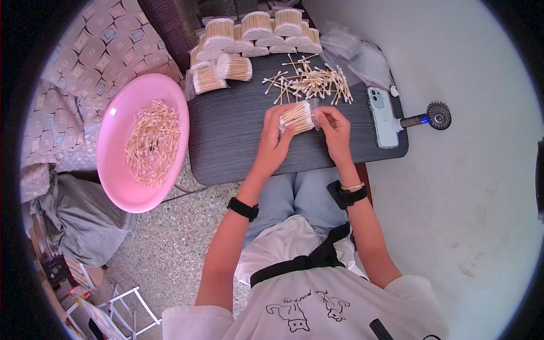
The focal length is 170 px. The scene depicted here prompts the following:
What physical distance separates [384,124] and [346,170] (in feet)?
0.611

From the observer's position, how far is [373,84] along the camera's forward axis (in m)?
0.376

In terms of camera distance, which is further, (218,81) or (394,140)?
(394,140)

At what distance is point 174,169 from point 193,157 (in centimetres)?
6.0

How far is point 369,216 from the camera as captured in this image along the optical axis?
0.318m

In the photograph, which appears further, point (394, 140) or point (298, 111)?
point (394, 140)

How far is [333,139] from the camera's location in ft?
1.077

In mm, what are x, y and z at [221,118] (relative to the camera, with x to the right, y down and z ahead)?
(-138, -134, 346)

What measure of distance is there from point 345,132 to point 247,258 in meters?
0.359

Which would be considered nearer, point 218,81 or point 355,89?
point 218,81

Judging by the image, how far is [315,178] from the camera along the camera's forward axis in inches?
16.59

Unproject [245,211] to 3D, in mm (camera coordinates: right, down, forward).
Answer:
(-75, 59, 320)

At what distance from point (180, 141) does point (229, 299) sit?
1.009 feet

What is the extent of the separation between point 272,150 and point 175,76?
1.248 ft

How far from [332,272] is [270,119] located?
33.3cm

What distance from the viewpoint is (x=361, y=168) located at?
787mm

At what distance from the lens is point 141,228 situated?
77.8 cm

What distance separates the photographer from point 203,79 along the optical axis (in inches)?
11.89

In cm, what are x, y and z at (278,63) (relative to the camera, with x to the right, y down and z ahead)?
(-1.6, -28.0, 35.0)

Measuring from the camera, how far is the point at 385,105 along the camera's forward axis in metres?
0.381

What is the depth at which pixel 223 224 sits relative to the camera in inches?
12.25
